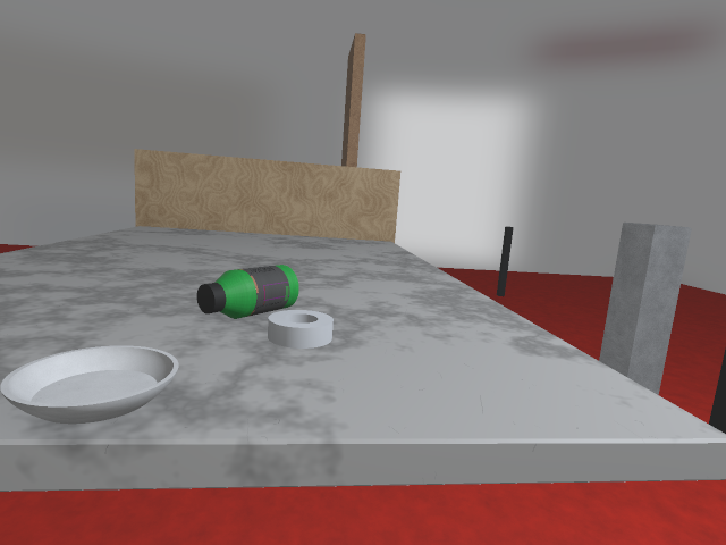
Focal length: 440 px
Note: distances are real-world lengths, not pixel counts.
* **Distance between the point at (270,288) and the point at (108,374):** 19.2 centimeters
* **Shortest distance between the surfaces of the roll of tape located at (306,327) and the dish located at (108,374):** 10.3 centimeters
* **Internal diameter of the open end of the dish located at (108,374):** 8.7 centimeters
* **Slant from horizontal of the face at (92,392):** 0°
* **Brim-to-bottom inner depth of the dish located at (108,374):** 1.3 centimeters
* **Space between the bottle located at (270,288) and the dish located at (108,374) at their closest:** 11.1 centimeters
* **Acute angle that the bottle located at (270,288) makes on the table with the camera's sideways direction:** 54°
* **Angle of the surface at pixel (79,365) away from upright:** 41°
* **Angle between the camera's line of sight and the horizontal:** 10°
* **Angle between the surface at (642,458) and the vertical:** 0°
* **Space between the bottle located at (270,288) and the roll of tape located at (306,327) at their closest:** 3.5 centimeters
